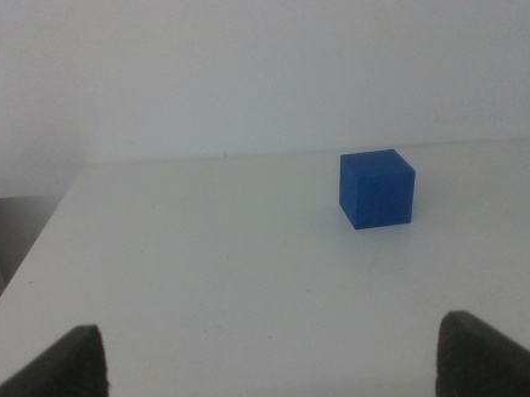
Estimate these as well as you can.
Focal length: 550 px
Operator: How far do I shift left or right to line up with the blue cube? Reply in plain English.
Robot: It's 9.6 centimetres right.
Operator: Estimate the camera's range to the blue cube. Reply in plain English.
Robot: Close to 45.8 centimetres.
